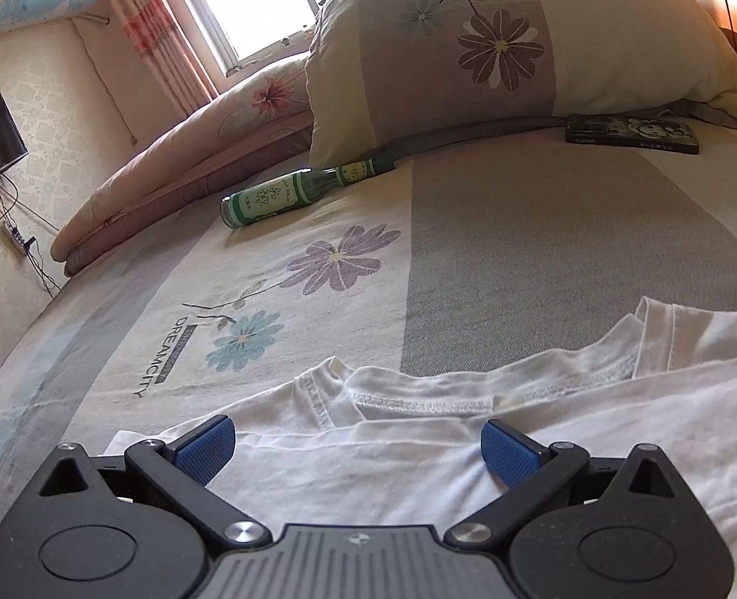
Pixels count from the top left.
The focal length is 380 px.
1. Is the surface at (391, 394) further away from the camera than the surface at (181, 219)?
No
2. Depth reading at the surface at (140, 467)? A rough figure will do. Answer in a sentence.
The surface at (140, 467) sits about 7 centimeters away.
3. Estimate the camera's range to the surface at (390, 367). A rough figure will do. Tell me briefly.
About 21 centimeters.
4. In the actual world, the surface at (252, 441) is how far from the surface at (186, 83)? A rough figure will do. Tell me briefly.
Around 262 centimeters, point to point.
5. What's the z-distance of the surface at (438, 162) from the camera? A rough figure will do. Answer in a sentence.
It's 43 centimeters away.
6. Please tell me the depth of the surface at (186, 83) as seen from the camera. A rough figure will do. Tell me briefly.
202 centimeters.
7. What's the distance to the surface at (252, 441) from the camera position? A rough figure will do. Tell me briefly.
Maybe 19 centimeters.
